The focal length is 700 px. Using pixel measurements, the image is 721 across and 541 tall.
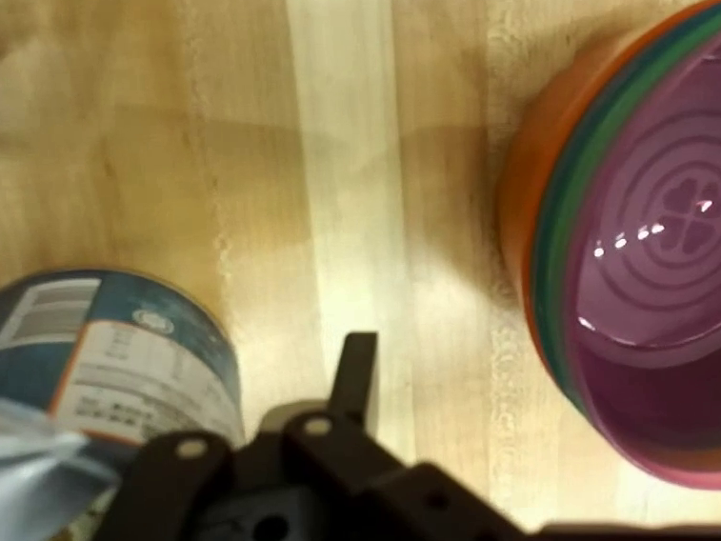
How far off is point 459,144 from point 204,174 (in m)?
0.07

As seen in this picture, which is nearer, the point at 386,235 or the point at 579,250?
the point at 579,250

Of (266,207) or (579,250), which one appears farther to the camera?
(266,207)

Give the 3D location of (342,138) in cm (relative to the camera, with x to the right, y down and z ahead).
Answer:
(-0.5, -3.6, 19.3)

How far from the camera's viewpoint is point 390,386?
0.731 ft

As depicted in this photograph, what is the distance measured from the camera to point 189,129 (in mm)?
185

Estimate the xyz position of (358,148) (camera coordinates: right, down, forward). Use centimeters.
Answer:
(0.0, -3.4, 19.4)

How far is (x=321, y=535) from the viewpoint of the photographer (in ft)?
0.38

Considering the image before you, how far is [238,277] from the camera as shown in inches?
7.91

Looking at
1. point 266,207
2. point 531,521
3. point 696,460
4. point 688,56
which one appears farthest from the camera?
point 531,521

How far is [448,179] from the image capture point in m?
0.20

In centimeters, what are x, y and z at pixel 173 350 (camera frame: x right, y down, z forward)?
(-4.2, 1.8, 16.3)

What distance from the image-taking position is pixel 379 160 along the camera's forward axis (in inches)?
7.73

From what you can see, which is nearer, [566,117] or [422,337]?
[566,117]

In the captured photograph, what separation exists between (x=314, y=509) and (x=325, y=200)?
4.07 inches

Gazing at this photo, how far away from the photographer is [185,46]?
179 millimetres

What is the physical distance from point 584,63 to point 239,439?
132mm

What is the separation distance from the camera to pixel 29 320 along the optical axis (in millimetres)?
160

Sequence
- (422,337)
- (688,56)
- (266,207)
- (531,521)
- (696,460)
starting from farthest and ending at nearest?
(531,521) → (422,337) → (266,207) → (696,460) → (688,56)

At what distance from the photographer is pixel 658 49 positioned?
13.8 centimetres

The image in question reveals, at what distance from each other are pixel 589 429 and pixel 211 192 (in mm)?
154

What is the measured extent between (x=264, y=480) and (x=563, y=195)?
0.08 m

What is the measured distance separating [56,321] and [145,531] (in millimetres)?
81
